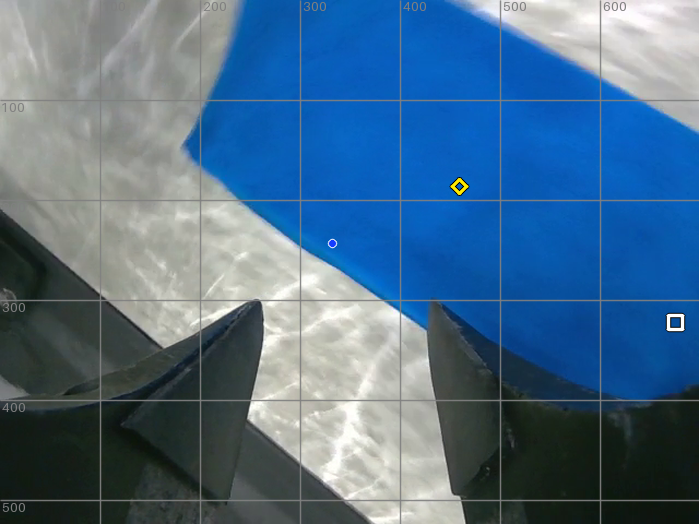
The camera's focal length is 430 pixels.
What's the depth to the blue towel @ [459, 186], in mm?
230 millimeters.
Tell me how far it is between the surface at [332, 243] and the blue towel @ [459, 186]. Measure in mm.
81 millimeters.
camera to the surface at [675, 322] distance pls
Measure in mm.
208 millimeters.
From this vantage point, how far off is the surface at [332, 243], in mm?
260 millimeters.
